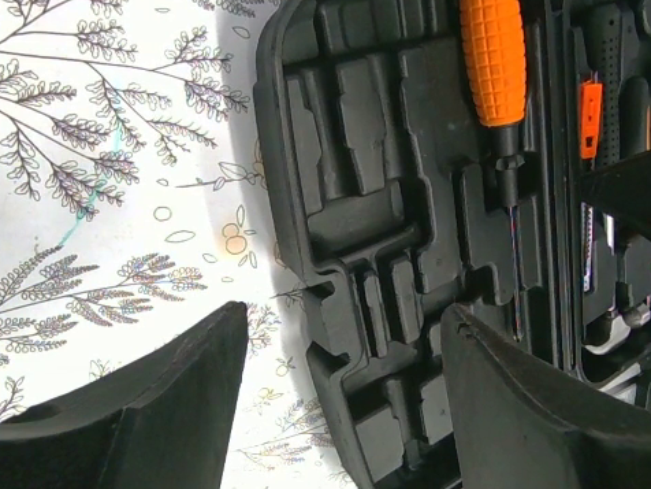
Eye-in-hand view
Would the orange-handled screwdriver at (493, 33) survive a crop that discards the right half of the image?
No.
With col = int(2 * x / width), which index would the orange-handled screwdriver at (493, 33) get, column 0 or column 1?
Column 1.
